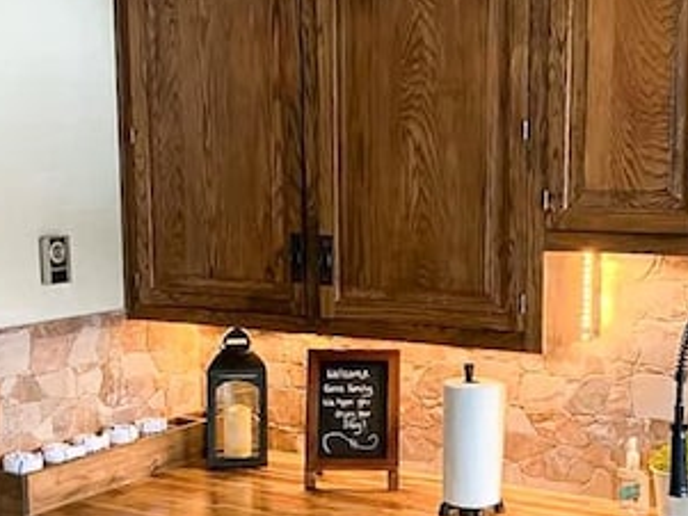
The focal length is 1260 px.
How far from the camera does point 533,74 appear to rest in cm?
258

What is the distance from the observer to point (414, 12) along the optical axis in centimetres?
273

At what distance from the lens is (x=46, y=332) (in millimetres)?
3073

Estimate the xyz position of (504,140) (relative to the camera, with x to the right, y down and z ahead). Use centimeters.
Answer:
(33, -24, 263)

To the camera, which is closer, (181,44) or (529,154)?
(529,154)

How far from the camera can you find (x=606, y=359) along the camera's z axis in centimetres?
290

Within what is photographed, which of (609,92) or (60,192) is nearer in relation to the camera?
(609,92)

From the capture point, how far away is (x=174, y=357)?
3.48 metres

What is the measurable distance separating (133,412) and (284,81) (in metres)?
1.00

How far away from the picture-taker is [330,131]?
286cm

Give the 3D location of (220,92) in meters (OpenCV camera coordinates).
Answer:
(-0.29, -0.39, 3.02)

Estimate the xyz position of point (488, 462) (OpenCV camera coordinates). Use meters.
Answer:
(0.32, 0.46, 2.79)

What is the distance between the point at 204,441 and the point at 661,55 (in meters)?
1.63

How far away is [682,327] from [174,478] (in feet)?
4.36

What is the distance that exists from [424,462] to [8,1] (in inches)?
58.3

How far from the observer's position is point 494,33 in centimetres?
263

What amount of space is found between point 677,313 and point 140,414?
56.4 inches

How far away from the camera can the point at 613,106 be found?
8.17 ft

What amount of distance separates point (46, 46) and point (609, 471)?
5.41 ft

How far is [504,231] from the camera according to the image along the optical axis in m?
2.65
